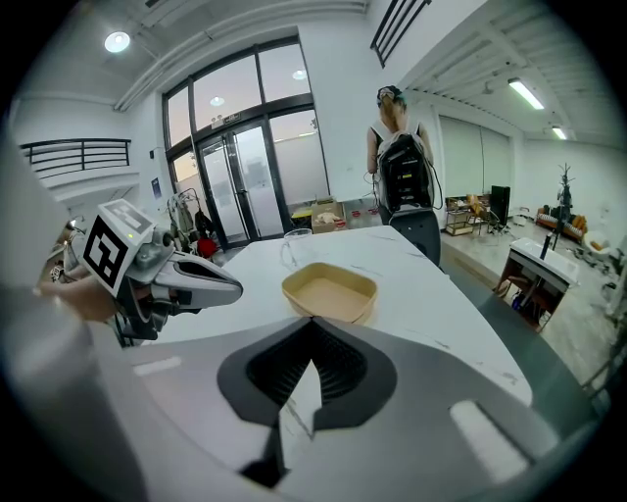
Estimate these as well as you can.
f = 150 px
closest to lens, the surface at (215, 276) or the surface at (443, 224): The surface at (215, 276)
the surface at (421, 332) depth value: 6.8 in
container pixel: (329, 291)
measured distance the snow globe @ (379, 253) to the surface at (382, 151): Not in this picture
